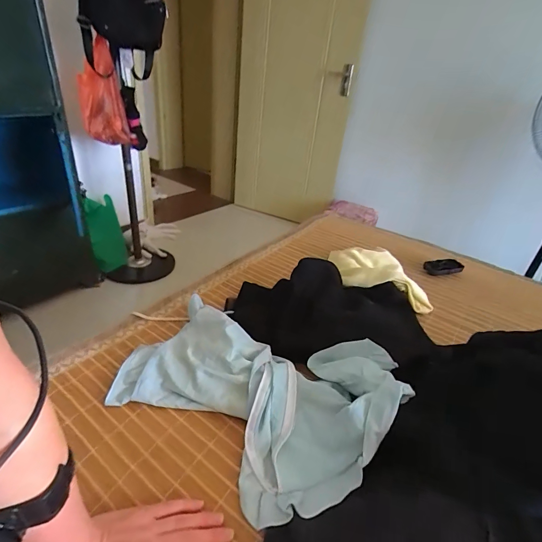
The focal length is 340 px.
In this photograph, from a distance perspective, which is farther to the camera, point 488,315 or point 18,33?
point 18,33

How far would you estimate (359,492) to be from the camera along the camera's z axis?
1.289 feet

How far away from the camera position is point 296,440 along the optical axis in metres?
0.47

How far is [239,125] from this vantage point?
2.31 meters

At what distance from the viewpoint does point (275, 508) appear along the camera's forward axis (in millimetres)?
404

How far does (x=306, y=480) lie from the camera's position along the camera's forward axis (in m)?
0.44

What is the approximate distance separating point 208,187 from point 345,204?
4.081 ft

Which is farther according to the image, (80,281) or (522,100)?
(80,281)

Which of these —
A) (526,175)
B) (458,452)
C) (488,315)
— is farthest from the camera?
(526,175)

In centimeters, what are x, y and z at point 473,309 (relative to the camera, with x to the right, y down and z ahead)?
(48.9, 9.3, 81.2)

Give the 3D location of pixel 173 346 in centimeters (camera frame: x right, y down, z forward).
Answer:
(-16.5, 12.9, 57.4)

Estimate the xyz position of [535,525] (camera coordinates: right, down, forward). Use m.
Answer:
(0.243, 0.234, 0.310)

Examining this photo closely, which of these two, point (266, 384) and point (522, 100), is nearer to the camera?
point (266, 384)

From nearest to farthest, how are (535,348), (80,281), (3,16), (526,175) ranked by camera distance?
(535,348) → (3,16) → (526,175) → (80,281)

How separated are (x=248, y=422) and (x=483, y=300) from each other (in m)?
0.67

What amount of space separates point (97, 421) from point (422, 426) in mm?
445

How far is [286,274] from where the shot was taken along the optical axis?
88.1 centimetres

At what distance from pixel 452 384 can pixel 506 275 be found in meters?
0.61

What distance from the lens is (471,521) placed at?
32.6cm

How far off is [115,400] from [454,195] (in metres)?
1.73

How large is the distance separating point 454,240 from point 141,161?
178.1 cm

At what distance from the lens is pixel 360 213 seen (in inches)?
77.36

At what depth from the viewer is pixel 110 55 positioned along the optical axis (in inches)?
47.72
